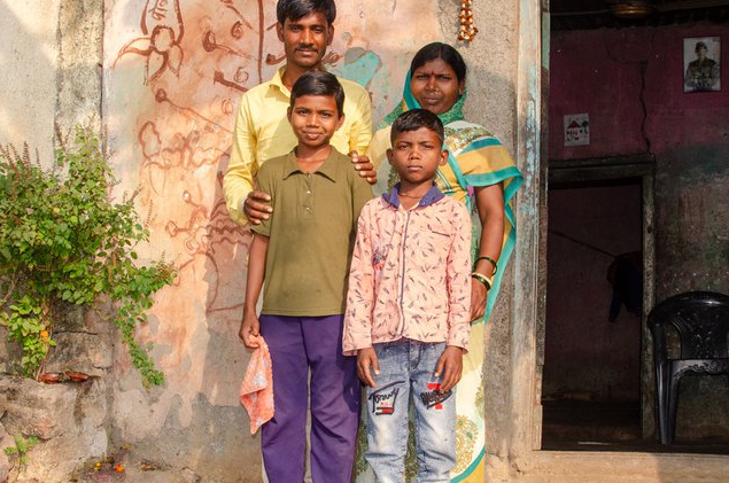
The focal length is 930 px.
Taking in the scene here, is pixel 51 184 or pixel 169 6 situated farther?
pixel 169 6

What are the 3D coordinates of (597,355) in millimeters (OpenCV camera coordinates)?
(2436, 1189, 9728)

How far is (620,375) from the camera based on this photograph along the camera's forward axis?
31.6 feet

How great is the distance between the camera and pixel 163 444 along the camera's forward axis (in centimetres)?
440

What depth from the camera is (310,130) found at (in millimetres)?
3369

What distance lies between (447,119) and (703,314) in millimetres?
3636

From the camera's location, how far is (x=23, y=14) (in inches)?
176

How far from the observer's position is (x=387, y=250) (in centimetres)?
325

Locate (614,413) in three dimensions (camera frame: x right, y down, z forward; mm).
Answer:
(2283, 1572, 8480)

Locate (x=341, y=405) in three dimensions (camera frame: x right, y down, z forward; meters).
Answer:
(-0.08, 0.60, 3.39)

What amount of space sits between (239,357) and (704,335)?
3.60 m

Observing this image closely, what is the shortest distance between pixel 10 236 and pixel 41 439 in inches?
35.0

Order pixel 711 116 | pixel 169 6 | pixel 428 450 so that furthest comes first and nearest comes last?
pixel 711 116 → pixel 169 6 → pixel 428 450

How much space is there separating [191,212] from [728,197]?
16.0 ft

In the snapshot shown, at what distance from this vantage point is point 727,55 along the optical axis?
782 centimetres

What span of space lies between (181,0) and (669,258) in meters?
4.80

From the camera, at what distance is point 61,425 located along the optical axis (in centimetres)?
397

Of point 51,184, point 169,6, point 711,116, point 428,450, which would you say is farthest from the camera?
point 711,116

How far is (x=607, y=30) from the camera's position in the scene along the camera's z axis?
8.35 meters

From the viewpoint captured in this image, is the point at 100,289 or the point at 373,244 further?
the point at 100,289

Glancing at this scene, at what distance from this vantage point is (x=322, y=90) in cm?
335

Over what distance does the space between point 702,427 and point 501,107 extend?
13.8 feet

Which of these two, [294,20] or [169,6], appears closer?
[294,20]
